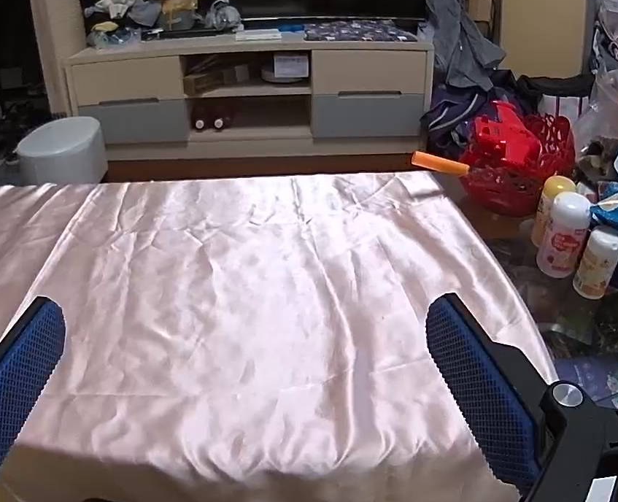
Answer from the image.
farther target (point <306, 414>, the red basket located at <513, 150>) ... The red basket located at <513, 150>
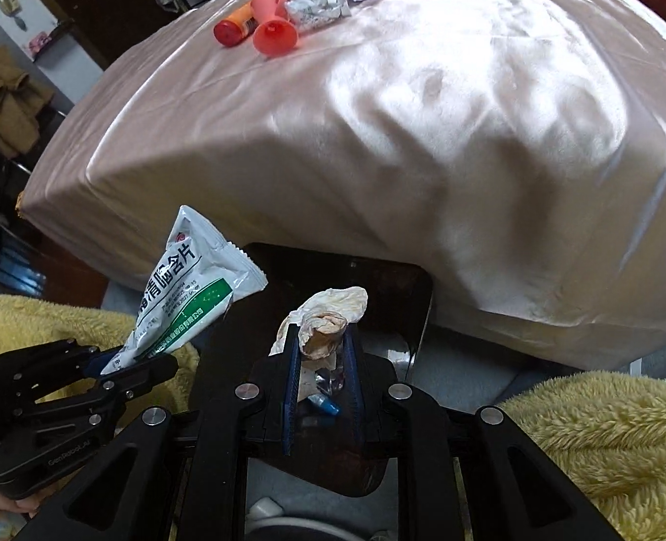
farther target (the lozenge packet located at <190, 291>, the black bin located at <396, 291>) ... The black bin
